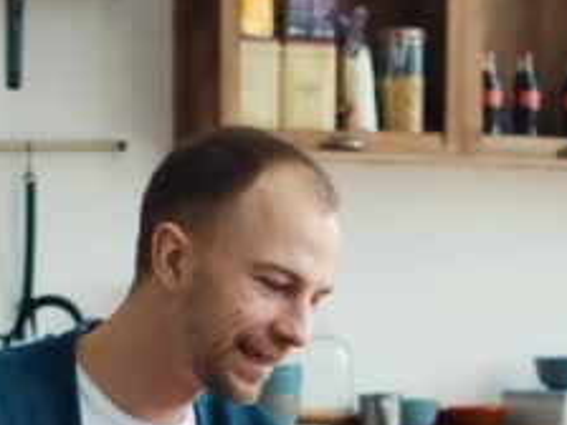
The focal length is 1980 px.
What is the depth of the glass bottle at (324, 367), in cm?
393.9
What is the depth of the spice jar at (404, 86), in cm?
369.5
